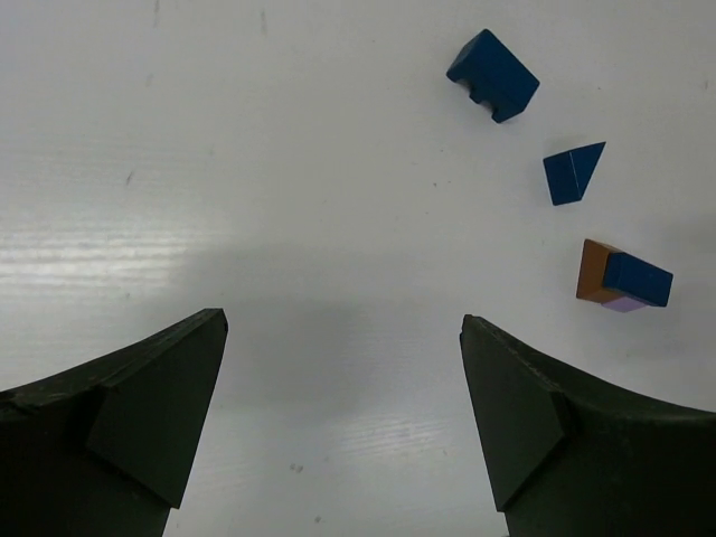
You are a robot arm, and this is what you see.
**distance from camera to the surface at (713, 335), in centimeters? A rough figure will do.**
~44 centimetres.

**Which of the two, the notched blue block at (495, 74) or the surface at (75, 347), is further from the camera?**
The notched blue block at (495, 74).

**Need to know if the surface at (345, 241) is further from the camera than the surface at (708, 194).**
No.

